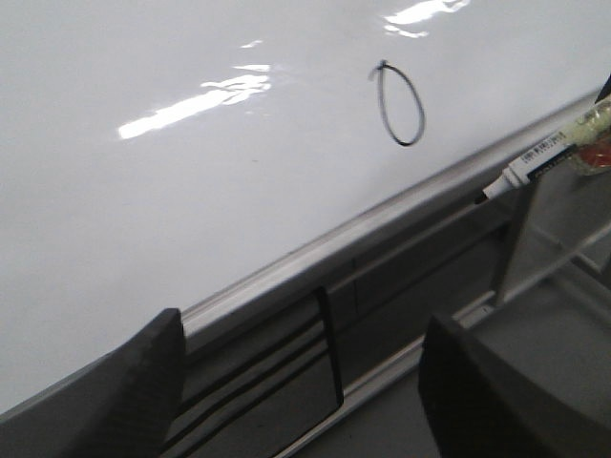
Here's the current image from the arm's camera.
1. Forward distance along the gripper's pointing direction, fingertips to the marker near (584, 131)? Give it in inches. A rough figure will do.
The marker near (584, 131): 5 inches.
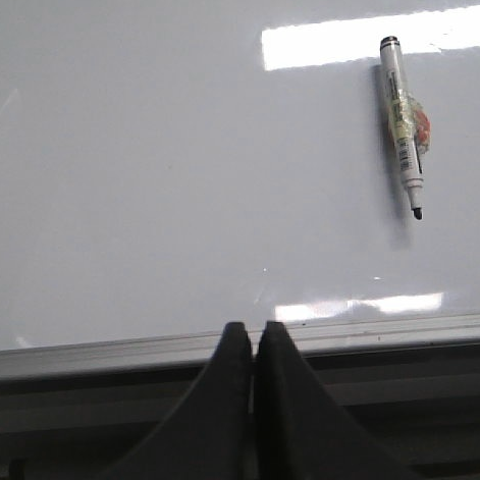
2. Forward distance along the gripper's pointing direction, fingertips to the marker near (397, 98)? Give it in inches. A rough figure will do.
The marker near (397, 98): 10 inches.
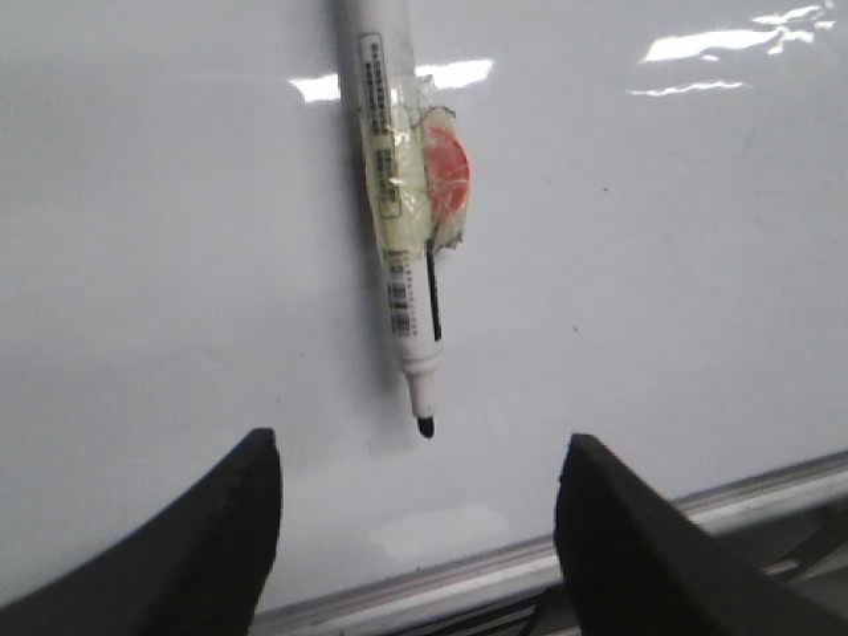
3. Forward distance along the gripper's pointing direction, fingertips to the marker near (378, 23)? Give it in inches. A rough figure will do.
The marker near (378, 23): 3 inches.
